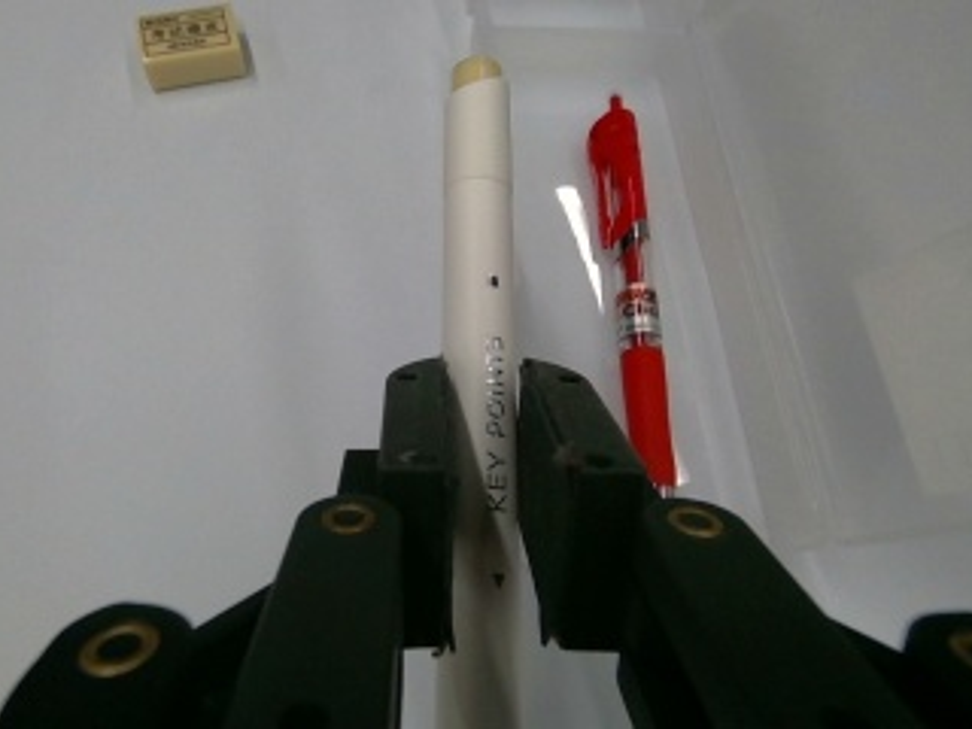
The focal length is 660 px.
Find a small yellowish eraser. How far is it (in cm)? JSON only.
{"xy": [189, 37], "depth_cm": 21.7}
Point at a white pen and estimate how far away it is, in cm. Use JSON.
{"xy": [475, 669], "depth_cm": 8.0}
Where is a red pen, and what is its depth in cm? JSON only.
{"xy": [615, 132], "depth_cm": 21.2}
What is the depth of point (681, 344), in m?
0.195
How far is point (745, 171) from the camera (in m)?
0.222
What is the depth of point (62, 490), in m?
0.171
